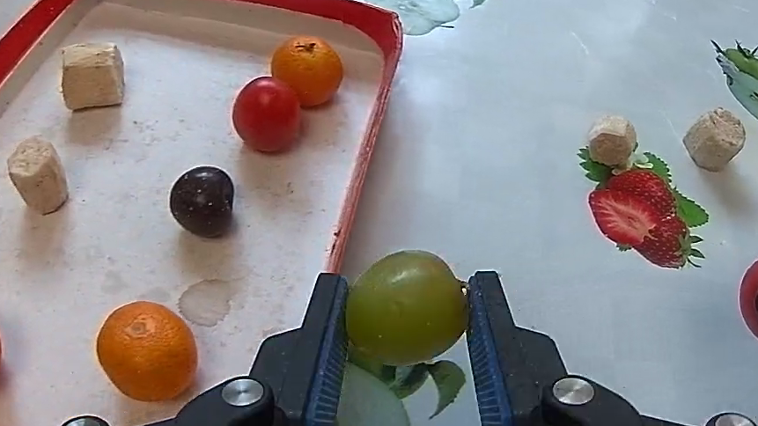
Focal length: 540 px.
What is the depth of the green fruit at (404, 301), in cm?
12.1
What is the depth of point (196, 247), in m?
0.207
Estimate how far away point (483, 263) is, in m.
0.226
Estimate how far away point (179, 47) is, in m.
0.280
